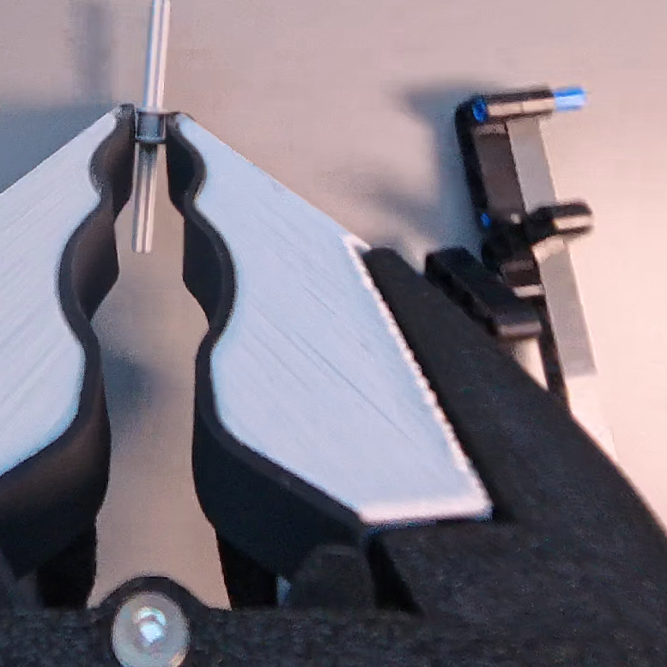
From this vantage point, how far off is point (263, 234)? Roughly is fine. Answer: Around 10 cm.
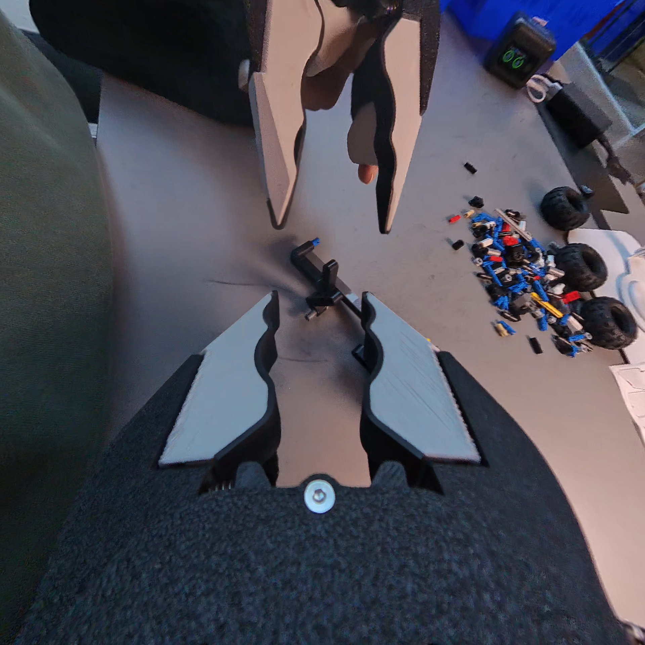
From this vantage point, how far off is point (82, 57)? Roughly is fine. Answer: Around 20 cm.
